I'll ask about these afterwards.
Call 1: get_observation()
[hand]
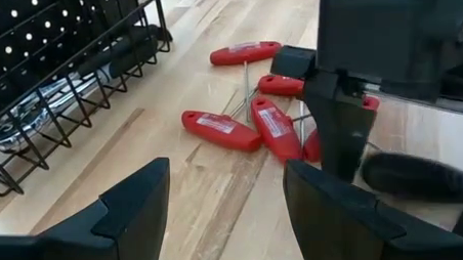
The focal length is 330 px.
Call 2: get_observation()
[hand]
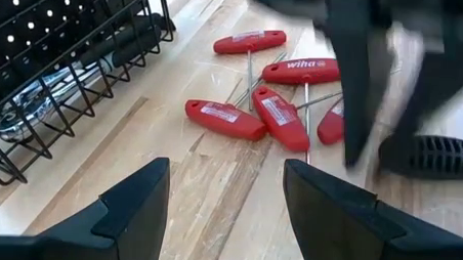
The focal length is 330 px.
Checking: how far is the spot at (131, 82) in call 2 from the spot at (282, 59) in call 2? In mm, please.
roughly 164mm
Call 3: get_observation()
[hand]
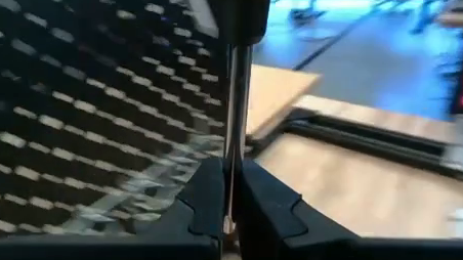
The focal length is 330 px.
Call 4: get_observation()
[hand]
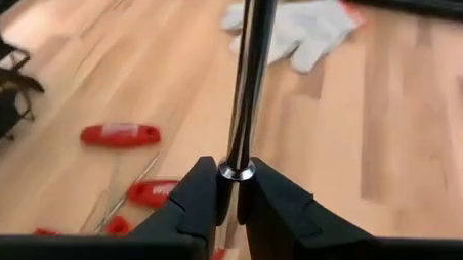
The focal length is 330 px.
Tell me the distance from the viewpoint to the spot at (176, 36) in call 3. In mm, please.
Roughly 274mm.
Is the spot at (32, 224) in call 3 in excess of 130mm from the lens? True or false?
true
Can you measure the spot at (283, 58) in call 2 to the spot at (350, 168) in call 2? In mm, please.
Estimated: 176mm.
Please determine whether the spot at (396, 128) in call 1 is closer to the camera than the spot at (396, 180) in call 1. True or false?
false
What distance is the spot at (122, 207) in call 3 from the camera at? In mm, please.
265mm from the camera.
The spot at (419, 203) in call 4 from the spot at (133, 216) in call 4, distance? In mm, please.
The distance is about 247mm.
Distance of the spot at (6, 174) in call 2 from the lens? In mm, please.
It's 282mm away.
